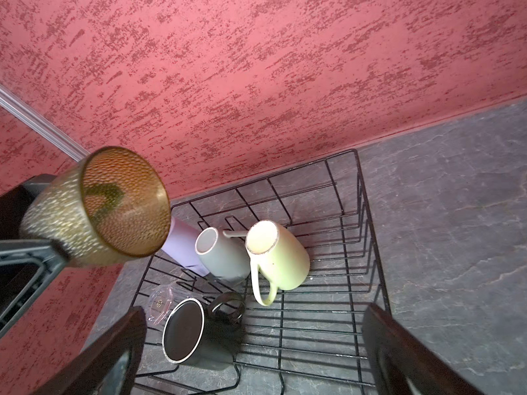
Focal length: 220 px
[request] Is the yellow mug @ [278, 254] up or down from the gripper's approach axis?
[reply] down
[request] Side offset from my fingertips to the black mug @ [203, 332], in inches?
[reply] 2.7 in left
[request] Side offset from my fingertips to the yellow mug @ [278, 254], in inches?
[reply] 1.5 in right
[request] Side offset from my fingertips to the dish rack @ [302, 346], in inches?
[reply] 3.0 in right
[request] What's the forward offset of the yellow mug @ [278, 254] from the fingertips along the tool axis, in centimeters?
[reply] 18.9 cm
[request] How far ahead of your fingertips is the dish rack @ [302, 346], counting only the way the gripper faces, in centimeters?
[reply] 14.7 cm
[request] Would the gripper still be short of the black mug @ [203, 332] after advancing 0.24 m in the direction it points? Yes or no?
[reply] no
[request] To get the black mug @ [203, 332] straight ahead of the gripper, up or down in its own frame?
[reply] down
